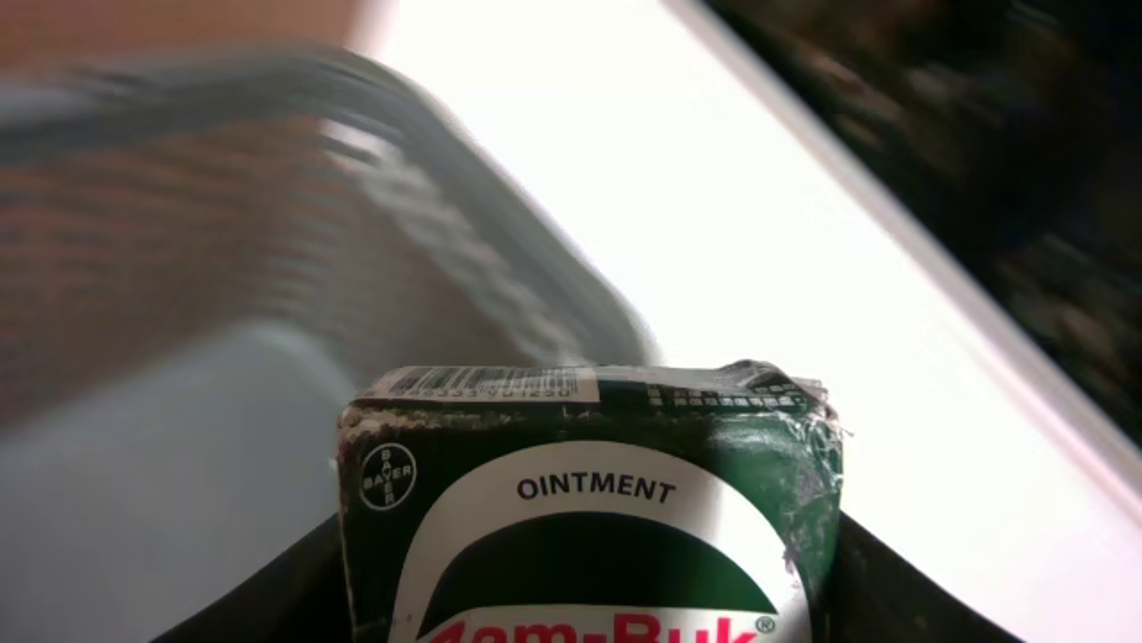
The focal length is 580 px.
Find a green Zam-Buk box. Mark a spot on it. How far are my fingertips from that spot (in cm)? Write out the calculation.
Where the fingertips would meet: at (569, 528), depth ~ 9.5 cm
Green Zam-Buk box: at (589, 506), depth ~ 6.3 cm
Forward = object depth - fingertip depth = 6.3 - 9.5 = -3.2 cm
Right of the fingertips ~ 0.3 cm
Down from the fingertips ~ -1.4 cm
Straight-line distance = sqrt(forward**2 + right**2 + down**2) = sqrt((-3.2)**2 + 0.3**2 + (-1.4)**2) = 3.5 cm
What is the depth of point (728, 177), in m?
0.47
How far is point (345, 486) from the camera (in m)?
0.06
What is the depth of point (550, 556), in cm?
6.4
